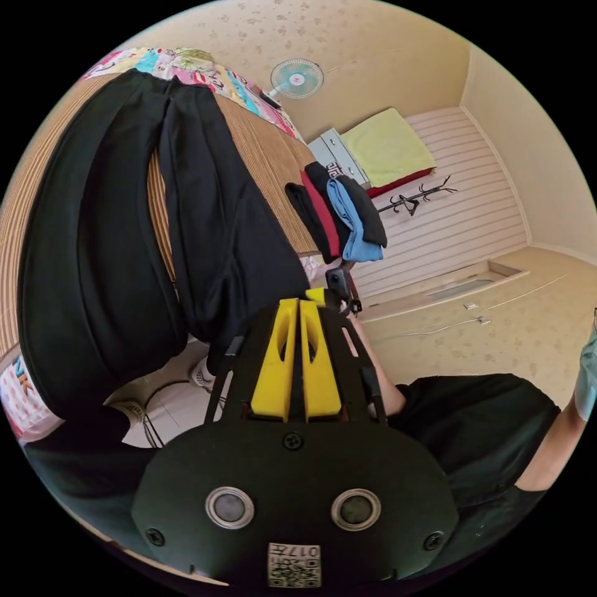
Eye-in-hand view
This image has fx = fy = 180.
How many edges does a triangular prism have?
A triangular prism has nine edges.
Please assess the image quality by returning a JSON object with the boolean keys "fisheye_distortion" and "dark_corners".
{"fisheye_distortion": true, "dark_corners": true}
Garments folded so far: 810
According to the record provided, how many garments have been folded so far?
The record states that 810 garments have been folded so far.
Answer this for the image: pixel 163,338 closer to the camera than pixel 298,245? (yes/no)
yes
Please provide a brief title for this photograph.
Gripper Facing Laid-Out Black Trousers
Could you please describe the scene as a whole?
A black gripper with yellow jaws is seen in an indoor room through a round, wide-angle view. A pair of black trousers lies spread on a brown striped surface, with a stack of folded clothes beyond it. A small fan and a light yellow folded cloth are also visible in the background.
